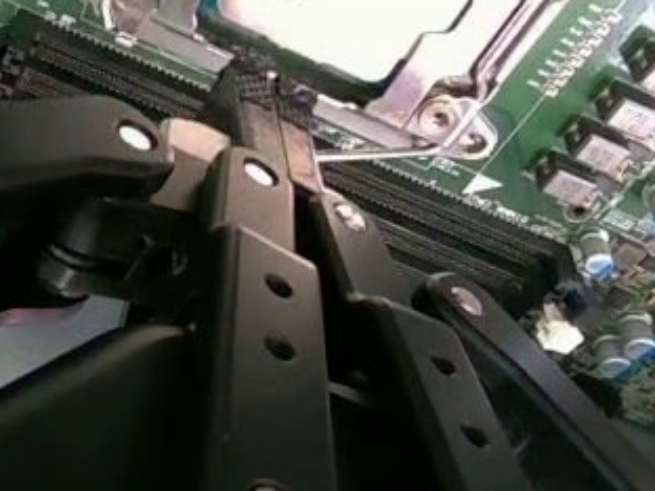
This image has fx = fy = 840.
the spot at pixel x=412, y=399 range from camera - 8.9 centimetres
d(the spot at pixel x=467, y=443, the spot at pixel x=284, y=401) - 2.0 centimetres
the spot at pixel x=194, y=189 depth from viewpoint - 11.8 centimetres
the spot at pixel x=284, y=401 distance to camera - 7.6 centimetres
estimated depth of the spot at pixel x=624, y=26 - 17.2 centimetres
depth of the spot at pixel x=135, y=63 - 17.8 centimetres
